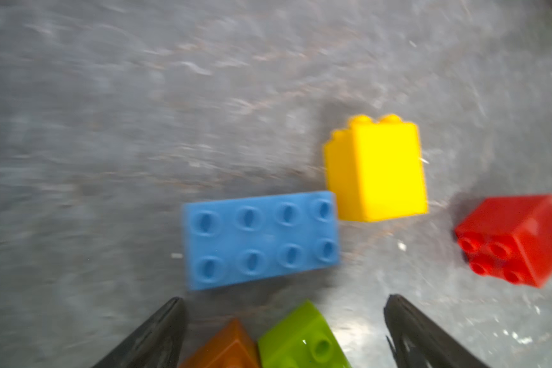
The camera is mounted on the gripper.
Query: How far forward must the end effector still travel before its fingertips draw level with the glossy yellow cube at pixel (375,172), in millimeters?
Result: 22
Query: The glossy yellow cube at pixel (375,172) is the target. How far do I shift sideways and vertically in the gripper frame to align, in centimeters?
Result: right 3.8 and up 5.4
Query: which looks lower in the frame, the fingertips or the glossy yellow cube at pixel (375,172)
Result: The fingertips
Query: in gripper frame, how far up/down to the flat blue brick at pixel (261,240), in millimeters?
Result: up 33
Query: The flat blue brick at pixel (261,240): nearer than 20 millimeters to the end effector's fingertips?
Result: No
